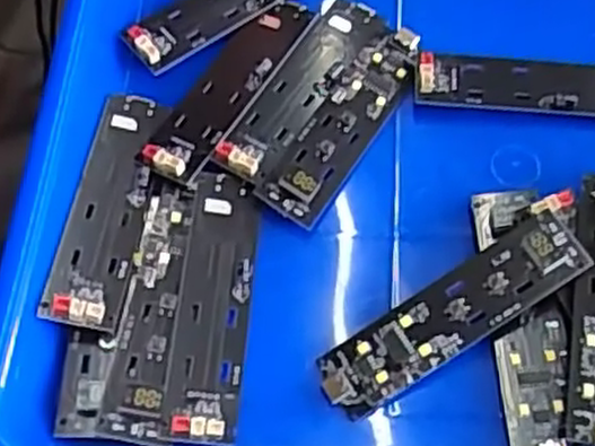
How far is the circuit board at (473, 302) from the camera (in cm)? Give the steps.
Endpoints: (325, 396), (572, 231)
Actual span ~ 9.5 cm
Span in pixels = sqrt((572 - 325)**2 + (396 - 231)**2) = 297 px
Focal length ~ 860 px
Distance = focal length * actual span / span in pixels = 860 * 9.5 / 297 = 27.5 cm
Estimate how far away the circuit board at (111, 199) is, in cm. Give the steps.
Endpoints: (141, 96), (75, 327)
Actual span ~ 8.0 cm
Span in pixels = sqrt((141 - 75)**2 + (327 - 96)**2) = 240 px
Distance = focal length * actual span / span in pixels = 860 * 8.0 / 240 = 28.7 cm
